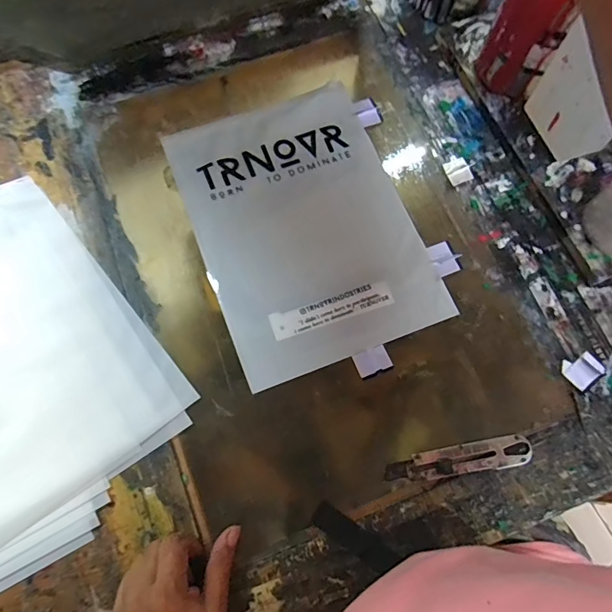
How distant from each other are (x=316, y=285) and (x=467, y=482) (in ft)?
0.88

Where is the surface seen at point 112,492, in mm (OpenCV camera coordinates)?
(-197, 190, 419)

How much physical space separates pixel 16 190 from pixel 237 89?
0.31 meters

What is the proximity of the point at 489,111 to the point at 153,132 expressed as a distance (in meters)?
0.44

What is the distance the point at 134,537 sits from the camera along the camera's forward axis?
15.88 inches

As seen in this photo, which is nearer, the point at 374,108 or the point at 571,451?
the point at 571,451

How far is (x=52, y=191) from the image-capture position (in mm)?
540

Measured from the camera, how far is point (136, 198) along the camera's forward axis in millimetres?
546

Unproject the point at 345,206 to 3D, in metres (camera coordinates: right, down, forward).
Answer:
(0.047, -0.119, 0.546)

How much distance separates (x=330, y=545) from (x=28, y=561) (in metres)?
0.29

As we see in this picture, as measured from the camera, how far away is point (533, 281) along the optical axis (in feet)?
1.71

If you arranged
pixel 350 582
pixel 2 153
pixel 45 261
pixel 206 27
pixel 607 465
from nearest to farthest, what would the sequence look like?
1. pixel 350 582
2. pixel 607 465
3. pixel 45 261
4. pixel 2 153
5. pixel 206 27

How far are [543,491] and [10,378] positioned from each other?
1.896 ft

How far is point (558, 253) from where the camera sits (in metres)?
0.53

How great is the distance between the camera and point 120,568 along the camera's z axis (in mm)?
395

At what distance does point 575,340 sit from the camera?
49.7 centimetres

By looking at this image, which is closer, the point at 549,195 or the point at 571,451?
the point at 571,451

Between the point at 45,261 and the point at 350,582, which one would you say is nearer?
the point at 350,582

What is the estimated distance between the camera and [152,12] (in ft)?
1.99

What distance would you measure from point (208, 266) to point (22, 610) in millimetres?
387

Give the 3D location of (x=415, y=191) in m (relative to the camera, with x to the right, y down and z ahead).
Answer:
(0.135, -0.140, 0.561)

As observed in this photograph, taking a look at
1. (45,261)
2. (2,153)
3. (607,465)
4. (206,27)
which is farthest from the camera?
(206,27)

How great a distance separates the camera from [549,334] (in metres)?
0.50
